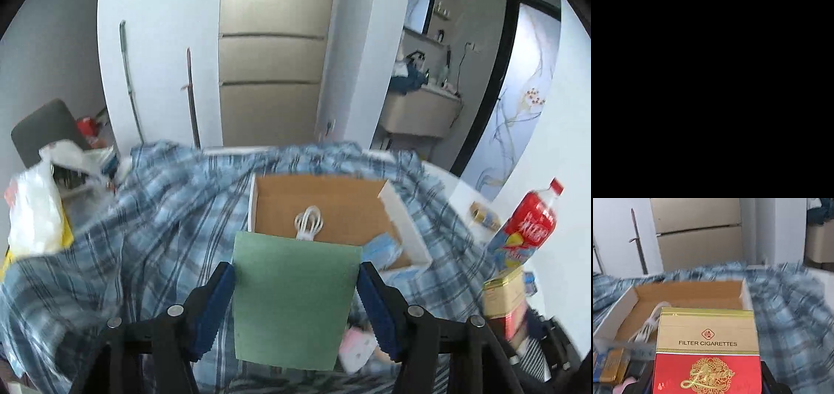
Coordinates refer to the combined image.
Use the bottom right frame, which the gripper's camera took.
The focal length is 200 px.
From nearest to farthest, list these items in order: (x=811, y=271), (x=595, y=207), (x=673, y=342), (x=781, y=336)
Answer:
1. (x=673, y=342)
2. (x=781, y=336)
3. (x=811, y=271)
4. (x=595, y=207)

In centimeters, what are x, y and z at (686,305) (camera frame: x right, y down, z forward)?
(-5.4, 1.8, 40.8)

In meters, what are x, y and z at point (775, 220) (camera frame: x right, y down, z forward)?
(0.423, -0.517, 1.278)

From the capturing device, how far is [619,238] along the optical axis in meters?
1.617

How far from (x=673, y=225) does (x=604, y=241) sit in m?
0.866

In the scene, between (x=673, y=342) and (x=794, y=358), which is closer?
(x=673, y=342)

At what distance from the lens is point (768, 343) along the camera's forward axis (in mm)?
301

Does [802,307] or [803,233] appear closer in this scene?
[802,307]

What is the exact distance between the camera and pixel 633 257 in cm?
171.6

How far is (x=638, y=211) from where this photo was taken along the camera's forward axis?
152.7 cm

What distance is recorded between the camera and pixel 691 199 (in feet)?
3.592

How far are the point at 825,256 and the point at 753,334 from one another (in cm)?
159.7

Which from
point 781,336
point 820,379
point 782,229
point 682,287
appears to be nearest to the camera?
point 820,379

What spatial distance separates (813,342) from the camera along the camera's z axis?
11.06 inches

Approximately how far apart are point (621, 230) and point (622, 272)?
0.409 meters

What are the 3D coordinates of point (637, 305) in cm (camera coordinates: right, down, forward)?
(-16.4, 1.9, 41.9)

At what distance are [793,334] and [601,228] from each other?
179.9cm

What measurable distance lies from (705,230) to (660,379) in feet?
3.899

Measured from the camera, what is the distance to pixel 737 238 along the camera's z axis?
1.238 m

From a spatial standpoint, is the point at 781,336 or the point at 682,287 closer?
the point at 781,336

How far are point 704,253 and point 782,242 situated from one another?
1.846 feet

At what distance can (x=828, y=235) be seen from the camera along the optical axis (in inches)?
51.75
